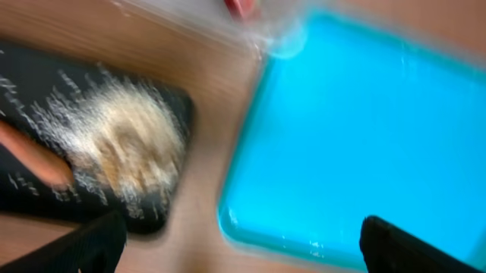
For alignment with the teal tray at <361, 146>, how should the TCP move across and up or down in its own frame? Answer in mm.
Go 153 mm right and 78 mm down.
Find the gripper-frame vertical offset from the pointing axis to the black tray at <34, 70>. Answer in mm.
It's 21 mm up.
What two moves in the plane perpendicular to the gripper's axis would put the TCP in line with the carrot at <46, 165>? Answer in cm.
The gripper should go 22 cm left and 8 cm down.
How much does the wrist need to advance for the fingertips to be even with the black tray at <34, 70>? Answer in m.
About 0.20 m, forward only.
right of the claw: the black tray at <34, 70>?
no
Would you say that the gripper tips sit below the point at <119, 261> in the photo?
No.
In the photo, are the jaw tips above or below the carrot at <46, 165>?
The jaw tips appear below the carrot at <46, 165> in the photo.
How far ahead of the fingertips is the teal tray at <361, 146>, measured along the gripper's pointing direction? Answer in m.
Close to 0.21 m.
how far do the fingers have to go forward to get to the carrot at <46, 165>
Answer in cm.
16 cm from the fingertips.
